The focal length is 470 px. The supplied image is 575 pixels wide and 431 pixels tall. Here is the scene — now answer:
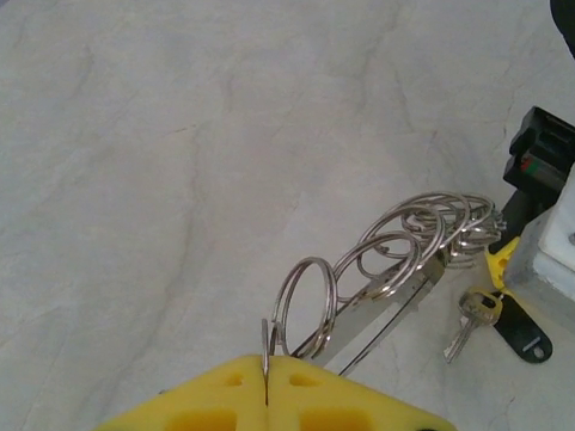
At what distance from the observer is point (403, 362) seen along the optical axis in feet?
0.956

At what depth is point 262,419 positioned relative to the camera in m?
0.067

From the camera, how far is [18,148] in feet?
1.205

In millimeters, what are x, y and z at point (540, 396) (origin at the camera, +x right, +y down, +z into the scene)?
(148, 106, 283)

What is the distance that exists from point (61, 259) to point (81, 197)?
0.165 feet

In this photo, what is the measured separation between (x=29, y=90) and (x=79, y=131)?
0.073 m

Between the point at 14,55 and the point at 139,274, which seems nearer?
the point at 139,274

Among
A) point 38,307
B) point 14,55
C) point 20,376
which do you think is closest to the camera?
point 20,376

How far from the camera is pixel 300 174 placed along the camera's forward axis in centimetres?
35.4

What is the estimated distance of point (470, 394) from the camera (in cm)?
28.3

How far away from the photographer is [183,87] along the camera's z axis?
0.394 m

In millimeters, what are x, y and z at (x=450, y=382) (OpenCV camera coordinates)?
(97, 100, 287)

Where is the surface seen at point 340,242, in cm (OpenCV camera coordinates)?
(3.6, 1.9, 32.8)

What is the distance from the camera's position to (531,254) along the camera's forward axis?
20.3 cm

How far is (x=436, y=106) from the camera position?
1.252 feet

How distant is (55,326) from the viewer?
30.1 centimetres

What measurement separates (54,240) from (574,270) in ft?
1.032

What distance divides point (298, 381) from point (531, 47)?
1.407ft

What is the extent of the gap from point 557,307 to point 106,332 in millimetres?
253

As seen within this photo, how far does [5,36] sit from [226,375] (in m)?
0.475

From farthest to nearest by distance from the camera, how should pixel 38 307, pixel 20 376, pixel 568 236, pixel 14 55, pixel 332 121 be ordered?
pixel 14 55 > pixel 332 121 > pixel 38 307 > pixel 20 376 > pixel 568 236

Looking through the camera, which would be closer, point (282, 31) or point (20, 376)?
point (20, 376)
